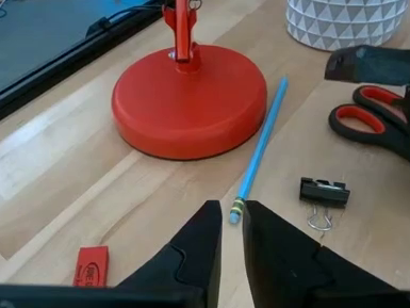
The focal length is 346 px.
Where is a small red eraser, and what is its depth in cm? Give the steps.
Pixel: (92, 265)
Endpoints: (75, 265), (107, 266)
Size in the image = sqrt((107 - 75)^2 + (266 - 265)^2) = 32 px
Actual size ≈ 2.1 cm
Depth = focal length * actual size / size in the image = 346 * 2.1 / 32 = 22.7 cm
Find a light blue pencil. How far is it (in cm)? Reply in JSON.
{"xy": [260, 154], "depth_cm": 28.4}
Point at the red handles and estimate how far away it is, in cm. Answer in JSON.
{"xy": [375, 111], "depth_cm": 30.3}
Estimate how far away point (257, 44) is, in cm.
40.6
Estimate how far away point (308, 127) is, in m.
0.31
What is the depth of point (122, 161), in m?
0.29
